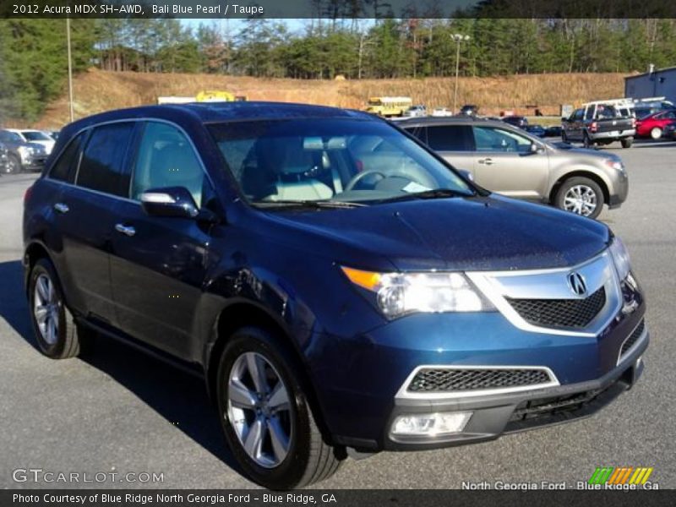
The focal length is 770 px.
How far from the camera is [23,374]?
5.41 metres

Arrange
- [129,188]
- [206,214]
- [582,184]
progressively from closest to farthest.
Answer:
[206,214] → [129,188] → [582,184]

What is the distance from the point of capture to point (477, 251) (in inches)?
128

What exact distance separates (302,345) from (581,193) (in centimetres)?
999

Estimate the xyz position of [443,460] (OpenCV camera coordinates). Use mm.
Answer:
(526, 1033, 3838)

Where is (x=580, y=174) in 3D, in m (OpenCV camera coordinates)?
(3.86, -1.26, 12.24)

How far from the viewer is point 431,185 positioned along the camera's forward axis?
4.54 metres

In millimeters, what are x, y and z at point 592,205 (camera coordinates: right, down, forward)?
(4048, -759, 12195)

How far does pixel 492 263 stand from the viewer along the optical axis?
317cm

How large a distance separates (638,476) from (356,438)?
56.3 inches

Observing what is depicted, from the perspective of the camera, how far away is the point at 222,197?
3908 mm

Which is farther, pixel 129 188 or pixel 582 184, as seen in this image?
pixel 582 184

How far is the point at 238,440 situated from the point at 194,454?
414 mm

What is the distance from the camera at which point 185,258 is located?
3961mm

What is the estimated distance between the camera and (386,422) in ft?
10.1

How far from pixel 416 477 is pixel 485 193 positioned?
1.78 m

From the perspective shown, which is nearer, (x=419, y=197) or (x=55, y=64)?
(x=419, y=197)

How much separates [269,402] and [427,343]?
0.91m

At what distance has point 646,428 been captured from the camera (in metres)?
4.10

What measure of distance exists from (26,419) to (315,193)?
221cm

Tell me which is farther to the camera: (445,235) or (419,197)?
(419,197)

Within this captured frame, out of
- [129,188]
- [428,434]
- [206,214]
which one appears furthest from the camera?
[129,188]

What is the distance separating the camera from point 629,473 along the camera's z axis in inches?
142
